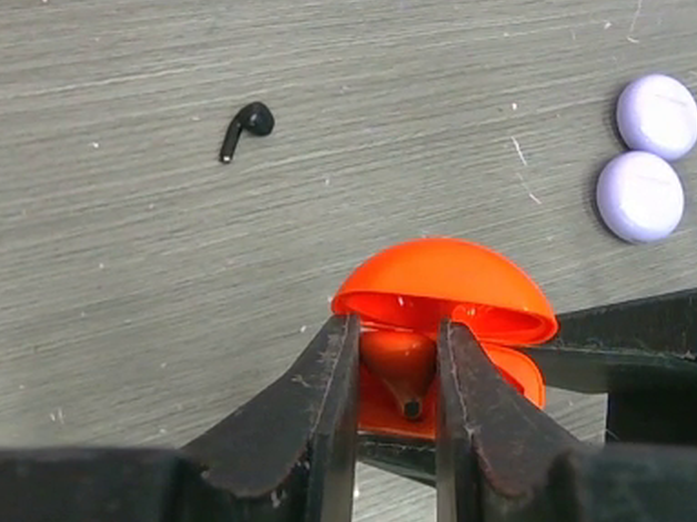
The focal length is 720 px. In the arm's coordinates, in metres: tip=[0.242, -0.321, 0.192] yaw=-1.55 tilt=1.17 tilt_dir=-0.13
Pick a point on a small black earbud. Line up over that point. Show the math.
Small black earbud: at (257, 117)
Spot straight below the gripper: (390, 336)
Offset right in the image ≈ -0.009 m
Offset up in the image ≈ 0.121 m
Image right, in the arm's axes = (cos(yaw), sin(yaw)) = (cos(-1.55), sin(-1.55)) = (0.021, -1.000)
Image up, in the arm's axes = (-sin(yaw), cos(yaw)) = (1.000, 0.021)
Move = offset right * image right + offset up * image up = -0.009 * (0.021, -1.000) + 0.121 * (1.000, 0.021) = (0.121, 0.012) m
Target = tip + move = (0.242, -0.321) + (0.121, 0.012) = (0.363, -0.309) m
Length of the move = sqrt(0.121^2 + 0.012^2) = 0.122 m
Lined up before moving (within 0.02 m)? 0.122 >= 0.02, so no
